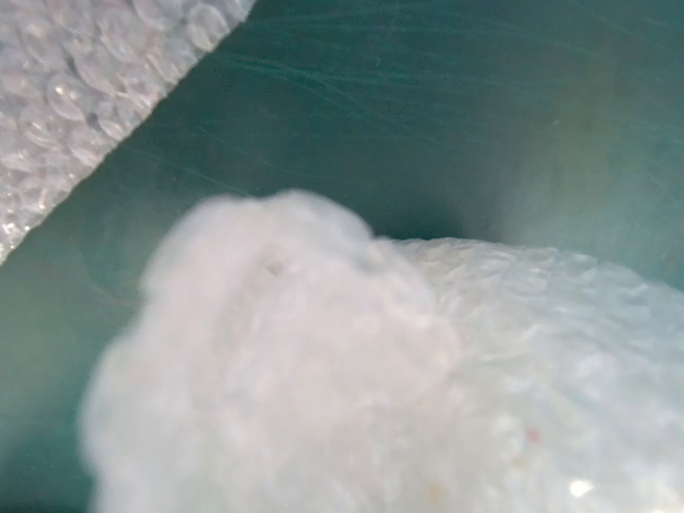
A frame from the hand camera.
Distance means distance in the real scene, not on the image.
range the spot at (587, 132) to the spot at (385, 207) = 7cm.
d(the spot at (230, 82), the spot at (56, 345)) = 10cm.
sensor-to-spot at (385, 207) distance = 12cm.
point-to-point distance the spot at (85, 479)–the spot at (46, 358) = 6cm.
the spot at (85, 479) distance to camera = 16cm.
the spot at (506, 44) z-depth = 11cm.
